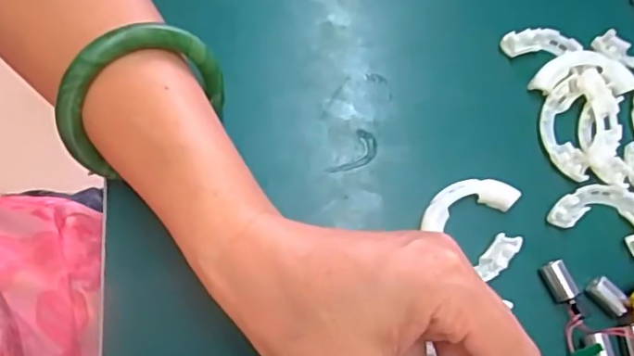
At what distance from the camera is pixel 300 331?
216 mm

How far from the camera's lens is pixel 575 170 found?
1.027 feet

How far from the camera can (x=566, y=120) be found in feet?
1.068

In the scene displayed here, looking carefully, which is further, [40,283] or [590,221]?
[40,283]

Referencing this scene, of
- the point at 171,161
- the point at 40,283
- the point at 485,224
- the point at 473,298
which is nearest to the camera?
the point at 473,298

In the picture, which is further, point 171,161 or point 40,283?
point 40,283

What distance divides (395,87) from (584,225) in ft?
0.404

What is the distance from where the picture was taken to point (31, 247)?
1.305 feet

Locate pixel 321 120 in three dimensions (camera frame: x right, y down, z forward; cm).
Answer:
(0.2, -3.1, 32.2)

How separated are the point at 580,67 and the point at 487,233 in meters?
0.104

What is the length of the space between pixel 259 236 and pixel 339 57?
0.455 ft

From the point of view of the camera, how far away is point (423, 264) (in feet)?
0.695

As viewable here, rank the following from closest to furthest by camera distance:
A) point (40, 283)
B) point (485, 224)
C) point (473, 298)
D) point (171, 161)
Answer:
point (473, 298) < point (171, 161) < point (485, 224) < point (40, 283)

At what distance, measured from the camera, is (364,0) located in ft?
1.117

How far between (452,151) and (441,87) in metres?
0.038

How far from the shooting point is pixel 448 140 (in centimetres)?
32.0

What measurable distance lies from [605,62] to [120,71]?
25.1cm

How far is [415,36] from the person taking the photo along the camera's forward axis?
0.336 meters

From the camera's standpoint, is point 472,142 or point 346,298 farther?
point 472,142

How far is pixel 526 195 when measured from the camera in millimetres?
315

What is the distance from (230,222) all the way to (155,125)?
0.055 m

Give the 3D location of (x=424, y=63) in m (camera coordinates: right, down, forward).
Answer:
(0.060, -0.064, 0.333)

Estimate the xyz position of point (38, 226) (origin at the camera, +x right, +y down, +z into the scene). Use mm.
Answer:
(-192, 34, 412)
